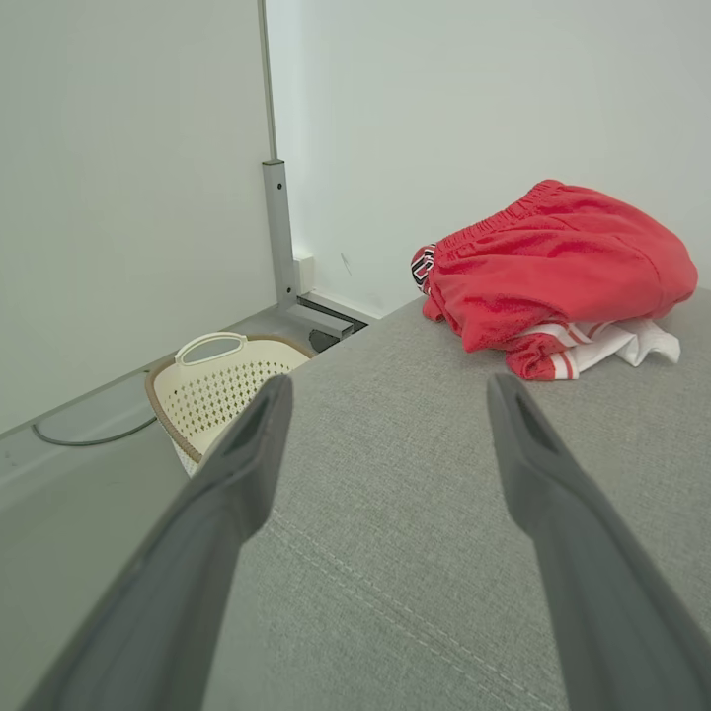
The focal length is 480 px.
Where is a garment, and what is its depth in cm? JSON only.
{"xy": [555, 273], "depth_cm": 33.0}
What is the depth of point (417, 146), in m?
0.838
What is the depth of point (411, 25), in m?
0.760
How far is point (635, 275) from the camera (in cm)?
32.2
